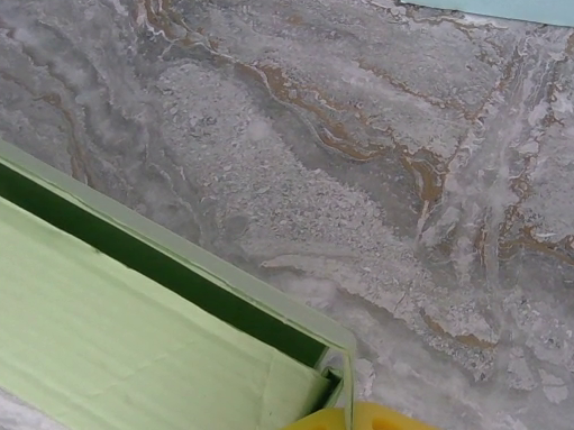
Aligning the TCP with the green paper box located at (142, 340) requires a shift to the left.
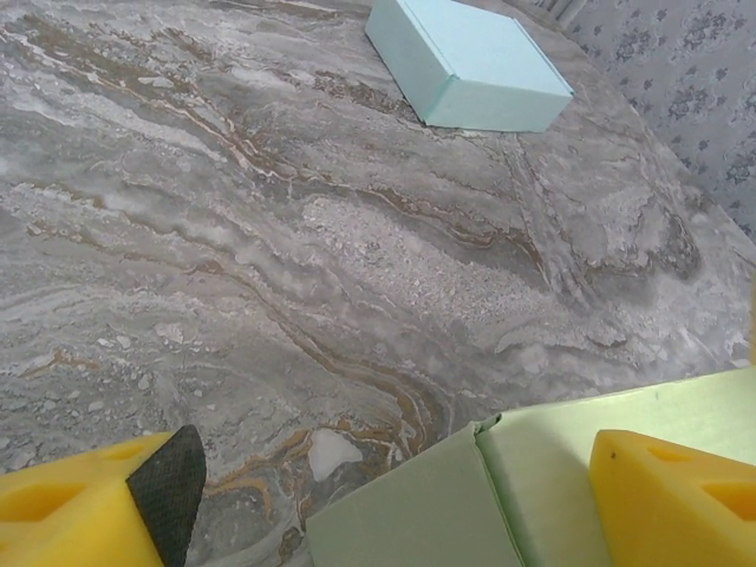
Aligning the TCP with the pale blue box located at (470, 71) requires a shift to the right.
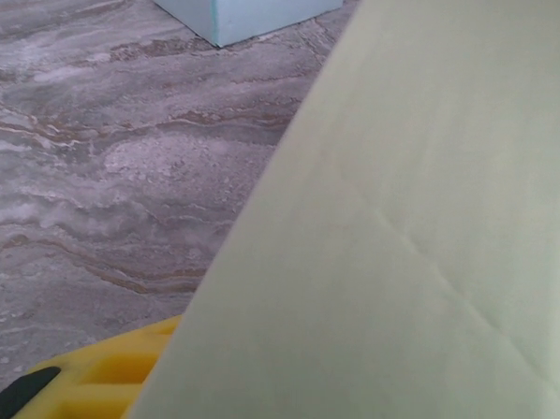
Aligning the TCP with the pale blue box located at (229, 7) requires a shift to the left.
